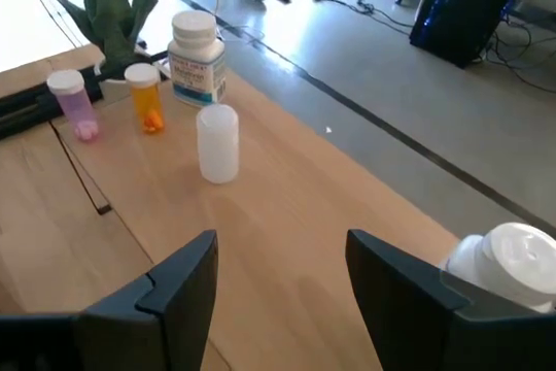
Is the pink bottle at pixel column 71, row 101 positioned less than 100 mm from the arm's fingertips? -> no
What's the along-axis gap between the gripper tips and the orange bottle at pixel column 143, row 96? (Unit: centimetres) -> 20.2 cm
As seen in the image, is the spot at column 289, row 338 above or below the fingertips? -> below
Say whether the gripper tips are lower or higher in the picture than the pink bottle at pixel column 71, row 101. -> lower
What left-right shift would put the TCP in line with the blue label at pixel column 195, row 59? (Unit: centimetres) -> left 6.7 cm
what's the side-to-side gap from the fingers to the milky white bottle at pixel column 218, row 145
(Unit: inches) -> left 1.5 in
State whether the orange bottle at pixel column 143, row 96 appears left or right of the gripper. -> left
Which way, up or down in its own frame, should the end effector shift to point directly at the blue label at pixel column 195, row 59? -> up
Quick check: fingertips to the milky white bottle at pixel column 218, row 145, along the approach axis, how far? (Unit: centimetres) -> 15.4 cm
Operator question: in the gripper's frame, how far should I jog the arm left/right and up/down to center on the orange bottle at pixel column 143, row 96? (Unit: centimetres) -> left 10.9 cm, up 2.6 cm
